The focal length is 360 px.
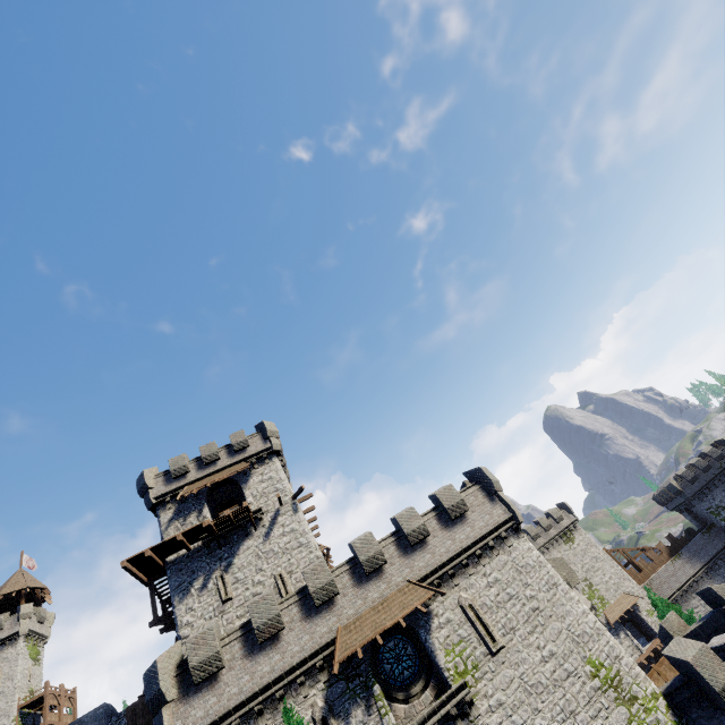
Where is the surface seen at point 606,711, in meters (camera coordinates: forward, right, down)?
(16.23, 10.93, 15.65)

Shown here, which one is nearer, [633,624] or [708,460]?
[633,624]

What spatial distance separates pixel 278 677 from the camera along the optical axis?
16.7 metres

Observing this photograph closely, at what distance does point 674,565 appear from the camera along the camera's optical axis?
50.7 meters

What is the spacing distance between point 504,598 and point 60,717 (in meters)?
59.1

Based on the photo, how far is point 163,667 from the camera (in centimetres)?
1672

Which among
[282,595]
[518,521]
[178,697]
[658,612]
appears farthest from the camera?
[658,612]

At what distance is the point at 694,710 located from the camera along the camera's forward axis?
16078 mm

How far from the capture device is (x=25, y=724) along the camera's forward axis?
140ft

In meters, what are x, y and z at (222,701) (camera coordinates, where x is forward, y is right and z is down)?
(16.14, -6.23, 15.11)

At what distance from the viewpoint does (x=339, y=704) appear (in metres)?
16.4

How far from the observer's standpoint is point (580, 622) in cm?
1867

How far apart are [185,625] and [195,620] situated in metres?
0.62

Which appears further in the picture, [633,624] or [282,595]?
[633,624]

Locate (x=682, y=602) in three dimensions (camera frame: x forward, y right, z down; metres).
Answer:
(48.59, 42.90, 32.12)

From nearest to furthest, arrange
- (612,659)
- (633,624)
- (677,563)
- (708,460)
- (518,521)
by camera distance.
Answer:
(612,659) → (518,521) → (633,624) → (677,563) → (708,460)

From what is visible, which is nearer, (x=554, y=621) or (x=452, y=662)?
(x=452, y=662)

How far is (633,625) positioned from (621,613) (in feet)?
10.3

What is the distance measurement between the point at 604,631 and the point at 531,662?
4.31 metres

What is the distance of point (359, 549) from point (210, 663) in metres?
8.47

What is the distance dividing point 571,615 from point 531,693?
432 centimetres

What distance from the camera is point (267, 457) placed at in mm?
31875

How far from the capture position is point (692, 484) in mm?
53750
